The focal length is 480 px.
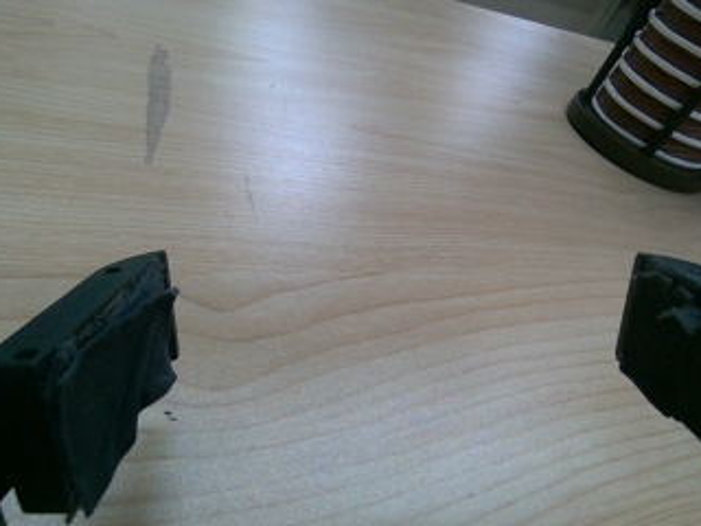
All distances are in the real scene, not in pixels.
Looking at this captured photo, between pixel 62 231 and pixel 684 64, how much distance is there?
318 mm

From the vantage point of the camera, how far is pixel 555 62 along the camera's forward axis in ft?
1.375

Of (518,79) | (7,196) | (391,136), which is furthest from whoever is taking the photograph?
(518,79)

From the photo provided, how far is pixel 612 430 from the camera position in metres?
0.154

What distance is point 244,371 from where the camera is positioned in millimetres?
130

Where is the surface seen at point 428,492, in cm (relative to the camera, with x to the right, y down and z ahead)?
(2.0, 5.9, 12.2)

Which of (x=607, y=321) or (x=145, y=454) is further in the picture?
(x=607, y=321)

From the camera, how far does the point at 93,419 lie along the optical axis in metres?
0.065

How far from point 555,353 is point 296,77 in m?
0.185

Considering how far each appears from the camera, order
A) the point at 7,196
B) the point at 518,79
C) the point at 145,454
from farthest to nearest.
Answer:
the point at 518,79, the point at 7,196, the point at 145,454

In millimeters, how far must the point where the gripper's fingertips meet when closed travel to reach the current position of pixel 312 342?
39

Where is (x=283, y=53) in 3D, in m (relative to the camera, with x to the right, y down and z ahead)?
(-0.038, -0.118, 0.267)

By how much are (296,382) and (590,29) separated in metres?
2.127

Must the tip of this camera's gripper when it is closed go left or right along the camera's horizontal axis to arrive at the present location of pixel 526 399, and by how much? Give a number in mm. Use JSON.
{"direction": "right", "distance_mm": 47}

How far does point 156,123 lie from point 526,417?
0.175m

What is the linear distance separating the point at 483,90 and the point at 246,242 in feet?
0.748

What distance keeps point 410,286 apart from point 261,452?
8.0 centimetres

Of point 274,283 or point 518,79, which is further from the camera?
point 518,79

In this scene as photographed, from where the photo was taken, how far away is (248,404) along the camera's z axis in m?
0.124

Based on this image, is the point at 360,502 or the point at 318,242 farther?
the point at 318,242

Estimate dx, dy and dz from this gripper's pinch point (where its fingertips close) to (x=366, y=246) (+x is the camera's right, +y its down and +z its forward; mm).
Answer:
(-3, -14, 66)

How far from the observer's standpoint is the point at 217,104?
8.40 inches

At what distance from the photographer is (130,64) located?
0.214 m

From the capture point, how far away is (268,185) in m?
0.186

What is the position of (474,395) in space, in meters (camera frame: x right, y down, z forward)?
(0.038, 0.041, 0.147)

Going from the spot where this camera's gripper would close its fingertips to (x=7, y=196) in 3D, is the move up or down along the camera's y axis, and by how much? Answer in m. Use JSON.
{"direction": "up", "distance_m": 0.028}

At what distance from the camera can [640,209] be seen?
0.271 meters
